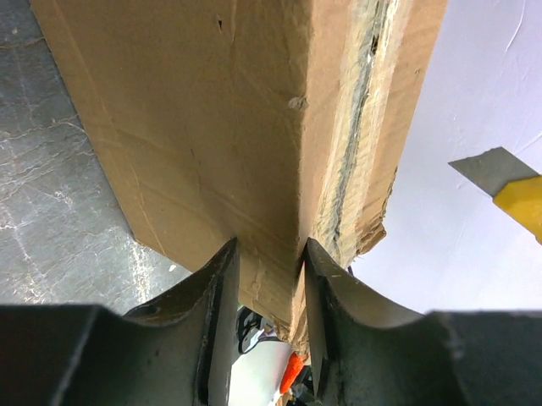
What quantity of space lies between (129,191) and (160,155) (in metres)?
0.06

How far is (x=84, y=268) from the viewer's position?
0.686ft

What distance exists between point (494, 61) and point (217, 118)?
0.57 m

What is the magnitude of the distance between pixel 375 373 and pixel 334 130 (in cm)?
8.7

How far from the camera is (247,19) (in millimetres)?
80

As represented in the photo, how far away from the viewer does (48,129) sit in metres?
0.16

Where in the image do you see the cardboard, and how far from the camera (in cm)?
(211, 127), 11.1 cm

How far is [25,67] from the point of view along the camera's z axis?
0.467 ft

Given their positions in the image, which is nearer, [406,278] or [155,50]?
[155,50]

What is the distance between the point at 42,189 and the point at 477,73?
0.60m

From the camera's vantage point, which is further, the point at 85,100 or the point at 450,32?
the point at 450,32

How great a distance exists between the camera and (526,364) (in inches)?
1.19

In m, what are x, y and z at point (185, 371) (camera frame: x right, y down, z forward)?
(-0.015, 0.028, 0.055)

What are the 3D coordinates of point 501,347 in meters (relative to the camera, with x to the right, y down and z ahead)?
(0.021, 0.014, 0.031)

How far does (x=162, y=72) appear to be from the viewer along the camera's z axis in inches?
4.28

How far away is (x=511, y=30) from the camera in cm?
48.6

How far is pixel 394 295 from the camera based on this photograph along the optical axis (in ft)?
2.61

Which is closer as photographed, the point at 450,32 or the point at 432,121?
the point at 450,32
